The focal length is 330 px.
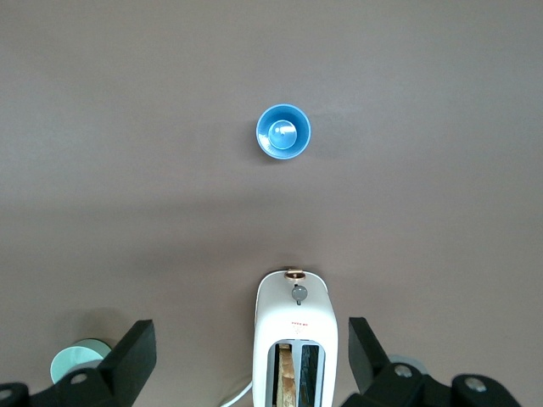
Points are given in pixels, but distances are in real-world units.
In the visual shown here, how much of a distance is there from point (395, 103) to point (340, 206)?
21.2 cm

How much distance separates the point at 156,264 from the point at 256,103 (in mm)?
370

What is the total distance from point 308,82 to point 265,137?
0.136 metres

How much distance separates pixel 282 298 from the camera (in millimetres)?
547

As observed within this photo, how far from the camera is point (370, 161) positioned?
0.610 m

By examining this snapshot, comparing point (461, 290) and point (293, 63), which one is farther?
point (461, 290)

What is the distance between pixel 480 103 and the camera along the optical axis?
586 mm

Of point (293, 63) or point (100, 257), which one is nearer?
point (293, 63)

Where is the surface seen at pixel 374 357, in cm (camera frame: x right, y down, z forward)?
(3.6, 5.4, 11.5)

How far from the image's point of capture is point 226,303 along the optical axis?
2.181 ft

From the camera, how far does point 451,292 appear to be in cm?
64.9

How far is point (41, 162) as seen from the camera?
2.046 feet

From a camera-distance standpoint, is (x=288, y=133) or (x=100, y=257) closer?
(x=288, y=133)

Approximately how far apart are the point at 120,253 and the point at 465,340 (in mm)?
722

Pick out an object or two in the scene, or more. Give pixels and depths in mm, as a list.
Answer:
- toaster (295, 335): 507 mm

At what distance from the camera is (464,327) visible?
662 millimetres

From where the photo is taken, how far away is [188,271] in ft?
2.148

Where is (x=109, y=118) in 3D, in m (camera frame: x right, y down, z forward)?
(-0.306, -0.161, 0.606)
